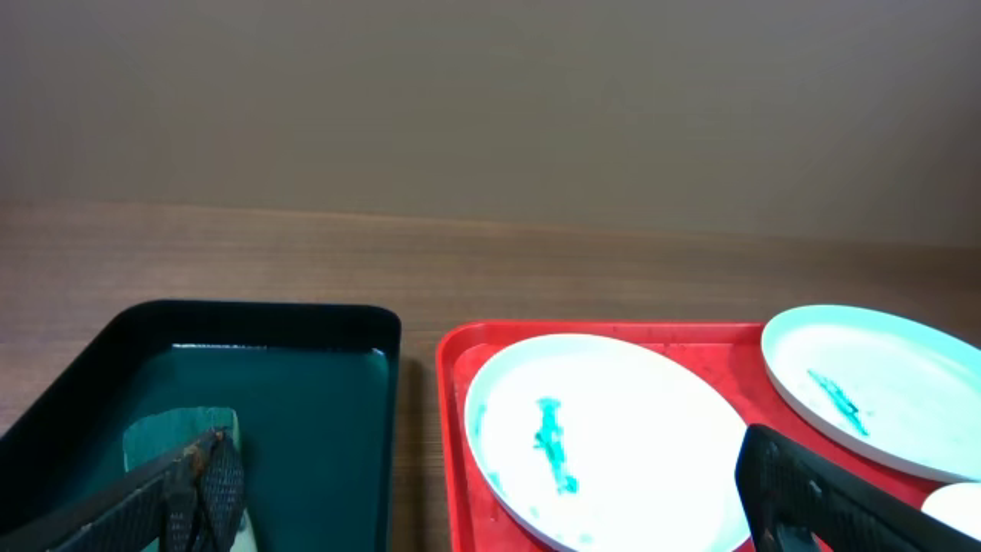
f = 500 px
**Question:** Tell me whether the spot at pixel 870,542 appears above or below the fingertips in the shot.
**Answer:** In the shot, the spot at pixel 870,542 is below the fingertips.

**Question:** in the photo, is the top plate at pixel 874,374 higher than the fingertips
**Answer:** Yes.

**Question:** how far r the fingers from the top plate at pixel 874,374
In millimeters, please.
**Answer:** It's 444 mm.

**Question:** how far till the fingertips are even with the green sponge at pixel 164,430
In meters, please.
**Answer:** 0.12 m more.

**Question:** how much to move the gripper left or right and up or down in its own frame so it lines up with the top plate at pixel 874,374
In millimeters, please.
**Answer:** Move the gripper 314 mm right and 177 mm down.

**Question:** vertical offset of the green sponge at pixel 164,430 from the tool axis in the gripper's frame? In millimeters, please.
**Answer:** Shift 112 mm down.

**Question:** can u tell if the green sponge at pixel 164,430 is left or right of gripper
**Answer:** Left!

